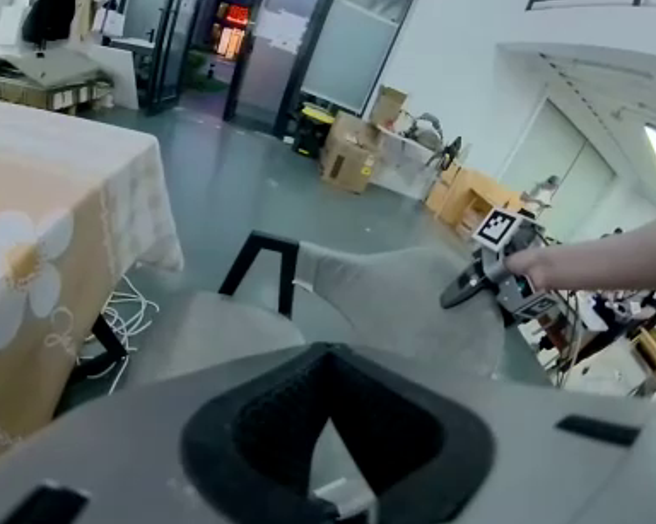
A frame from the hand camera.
Q: Estimate the distance between the camera and the spot at pixel (354, 99).
A) 19.2 feet
B) 9.5 feet
A: B
Q: How far from the camera would you say the spot at pixel (414, 50) is?
A) 35.4 feet
B) 16.4 feet
C) 76.2 feet
D) 7.6 feet
A: D
Q: Please determine how far apart the spot at pixel (354, 99) and the spot at pixel (335, 77) are.
A) 1.2 feet
B) 2.1 feet
C) 6.0 feet
D) 3.6 feet
A: A
Q: Can you measure the spot at pixel (263, 154) to the spot at pixel (429, 122)?
A) 18.4 feet
B) 12.8 feet
C) 8.9 feet
D) 6.2 feet
A: D
Q: distance from camera to the spot at pixel (335, 77)?
A) 26.1 feet
B) 15.2 feet
C) 8.9 feet
D) 44.8 feet
A: C
